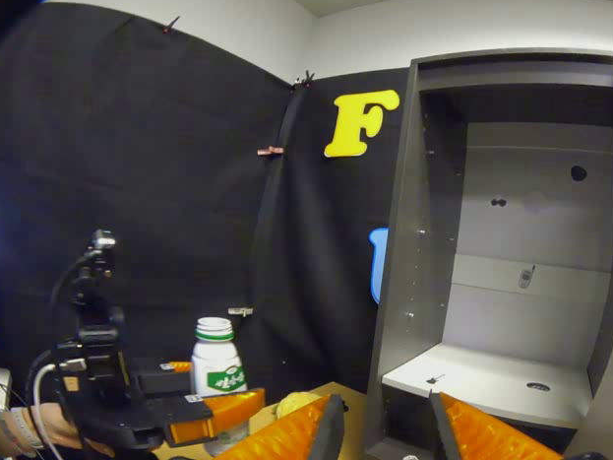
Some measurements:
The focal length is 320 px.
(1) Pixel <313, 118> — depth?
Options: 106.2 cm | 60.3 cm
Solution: 106.2 cm
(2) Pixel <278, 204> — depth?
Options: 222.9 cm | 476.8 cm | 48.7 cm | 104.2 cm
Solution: 104.2 cm
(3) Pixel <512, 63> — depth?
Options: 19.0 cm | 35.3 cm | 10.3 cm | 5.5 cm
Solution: 35.3 cm
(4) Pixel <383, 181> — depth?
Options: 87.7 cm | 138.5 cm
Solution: 87.7 cm
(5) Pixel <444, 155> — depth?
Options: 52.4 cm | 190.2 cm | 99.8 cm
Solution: 52.4 cm
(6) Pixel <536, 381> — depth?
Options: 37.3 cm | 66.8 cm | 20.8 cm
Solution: 37.3 cm
